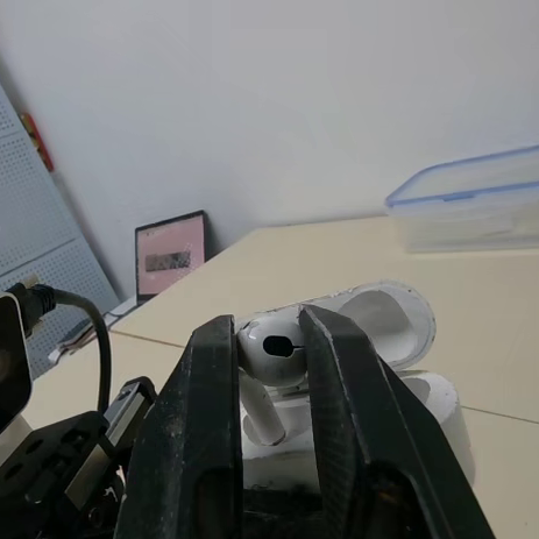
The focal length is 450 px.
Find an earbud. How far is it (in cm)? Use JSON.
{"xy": [271, 342], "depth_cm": 9.5}
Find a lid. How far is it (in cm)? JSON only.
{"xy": [460, 174], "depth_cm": 59.4}
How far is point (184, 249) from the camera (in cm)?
103.0
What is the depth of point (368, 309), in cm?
10.8
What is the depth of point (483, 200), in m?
0.478
